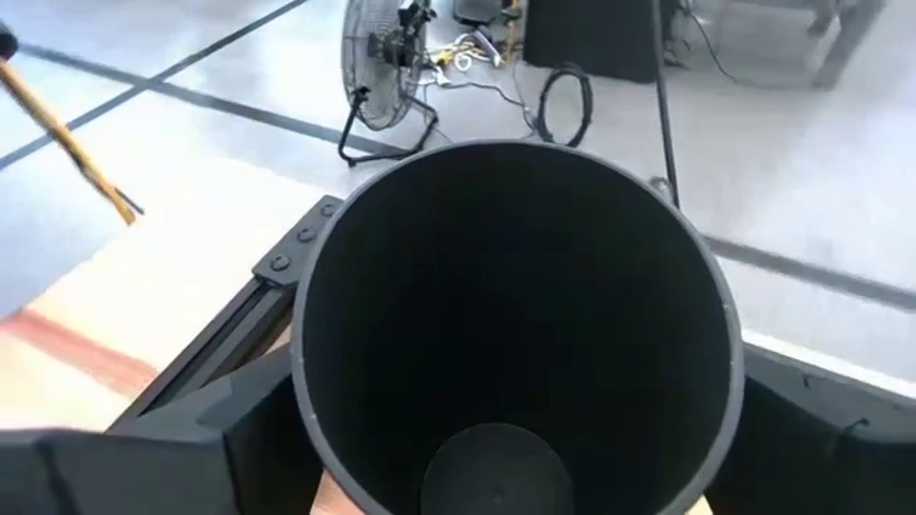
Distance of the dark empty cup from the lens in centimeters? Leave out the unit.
13.5
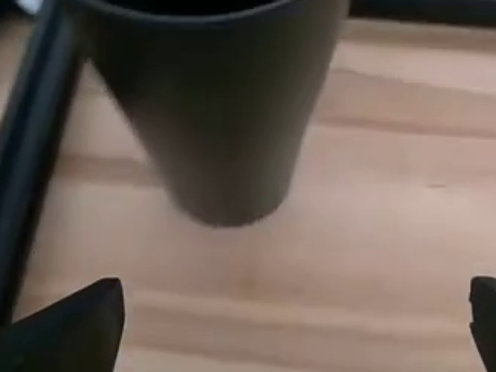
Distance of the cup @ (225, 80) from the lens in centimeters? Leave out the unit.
11.8
